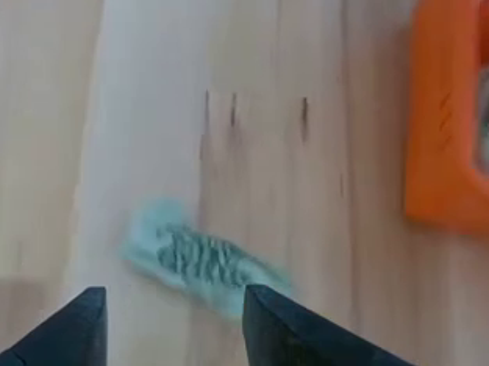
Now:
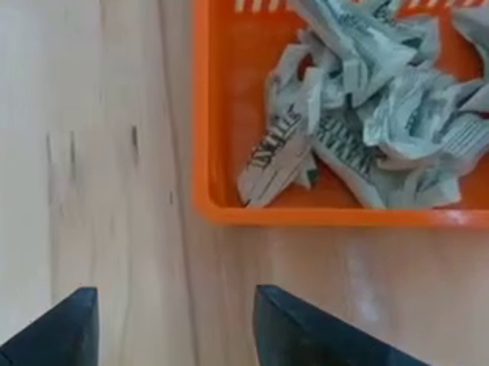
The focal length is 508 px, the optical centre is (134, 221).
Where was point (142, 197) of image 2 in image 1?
[309, 177]
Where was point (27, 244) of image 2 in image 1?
[171, 205]
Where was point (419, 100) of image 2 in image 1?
out of view
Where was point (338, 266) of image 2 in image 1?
out of view
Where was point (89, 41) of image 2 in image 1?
[262, 3]
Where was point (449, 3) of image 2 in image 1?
out of view
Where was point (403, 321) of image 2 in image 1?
out of view
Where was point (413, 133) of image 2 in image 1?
out of view
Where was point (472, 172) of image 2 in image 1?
out of view
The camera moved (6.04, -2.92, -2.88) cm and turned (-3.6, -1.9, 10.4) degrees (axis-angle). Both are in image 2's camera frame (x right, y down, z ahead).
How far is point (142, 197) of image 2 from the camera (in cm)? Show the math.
Same point in image 1: (309, 177)
Lens distortion: small
Corrected for the turn = (309, 177) rotated by (3.6, 1.9, -10.4) degrees = (316, 111)
Shift in x = 316 − 142 = 174 px
Pixels from centre = 316 − 134 = 182 px
Depth = (focal length × move right − pixels from centre × move ahead) / shift = (508 × 6.04 − 182 × (-2.88)) / 174 = (3068.32 − (-524.16)) / 174 = 3592.48 / 174 = 20.6 cm
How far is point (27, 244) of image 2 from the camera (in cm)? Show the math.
Same point in image 1: (171, 205)
Lens distortion: small
Corrected for the turn = (171, 205) rotated by (3.6, 1.9, -10.4) degrees = (182, 165)
Shift in x = 182 − 27 = 155 px
Pixels from centre = 182 − 134 = 48 px
Depth = (focal length × move right − pixels from centre × move ahead) / shift = (508 × 6.04 − 48 × (-2.88)) / 155 = (3068.32 − (-138.24)) / 155 = 3206.56 / 155 = 20.7 cm
